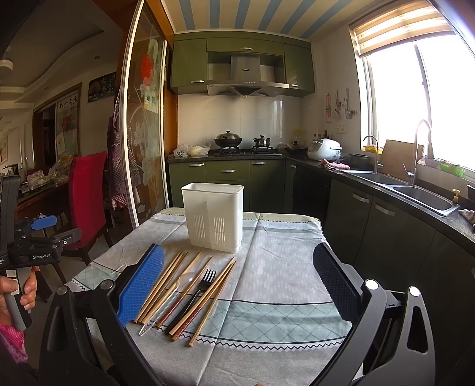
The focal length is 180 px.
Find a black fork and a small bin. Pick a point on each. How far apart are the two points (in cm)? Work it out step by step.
Black fork: pixel (207, 280), depth ≈ 34.0 cm
Small bin: pixel (213, 207), depth ≈ 40.7 cm
Offset in the image plane ≈ 14.7 cm
Depth offset = 40.7 - 34.0 = 6.7 cm
Straight-line distance = √(offset in the image plane² + depth offset²) = √(14.7² + 6.7²) = 16.2 cm
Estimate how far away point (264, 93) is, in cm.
211.3
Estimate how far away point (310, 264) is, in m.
0.38
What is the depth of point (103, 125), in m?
2.10
